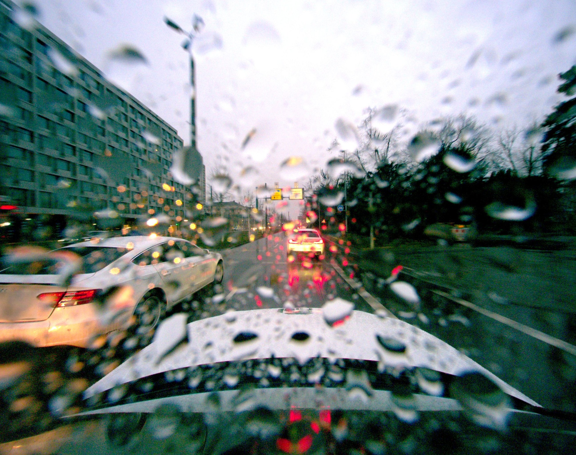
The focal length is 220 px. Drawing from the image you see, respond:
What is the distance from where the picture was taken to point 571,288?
5.05 m

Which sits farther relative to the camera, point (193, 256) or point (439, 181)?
point (439, 181)

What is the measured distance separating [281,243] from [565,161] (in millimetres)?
37162

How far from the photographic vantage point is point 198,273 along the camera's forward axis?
4571 millimetres

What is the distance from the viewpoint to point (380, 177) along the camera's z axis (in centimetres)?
2812

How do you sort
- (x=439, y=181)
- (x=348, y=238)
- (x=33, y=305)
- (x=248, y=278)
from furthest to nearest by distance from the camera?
(x=439, y=181)
(x=348, y=238)
(x=248, y=278)
(x=33, y=305)

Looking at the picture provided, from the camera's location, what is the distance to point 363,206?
1809 cm

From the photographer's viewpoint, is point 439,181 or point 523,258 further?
point 439,181

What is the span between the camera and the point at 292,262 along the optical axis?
9.64 metres

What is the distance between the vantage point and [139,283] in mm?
2830

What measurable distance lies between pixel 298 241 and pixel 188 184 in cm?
677

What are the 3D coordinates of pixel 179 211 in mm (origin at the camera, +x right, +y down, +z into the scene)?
(-4689, -602, 9008)

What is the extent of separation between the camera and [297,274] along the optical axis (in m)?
9.63

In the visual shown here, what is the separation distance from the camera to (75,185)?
3723 cm

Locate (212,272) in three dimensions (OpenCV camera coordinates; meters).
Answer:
(-1.98, 1.15, 5.37)

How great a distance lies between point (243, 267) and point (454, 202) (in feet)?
141

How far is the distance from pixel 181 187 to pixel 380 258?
9724mm

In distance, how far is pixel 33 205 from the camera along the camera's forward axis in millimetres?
13682

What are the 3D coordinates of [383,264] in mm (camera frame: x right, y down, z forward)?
(3901, 1609, 9195)

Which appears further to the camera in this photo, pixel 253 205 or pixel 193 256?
pixel 253 205

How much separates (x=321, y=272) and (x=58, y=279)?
8.57 m

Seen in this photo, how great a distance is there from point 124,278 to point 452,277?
813cm

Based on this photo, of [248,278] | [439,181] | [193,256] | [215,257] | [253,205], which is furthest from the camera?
[439,181]
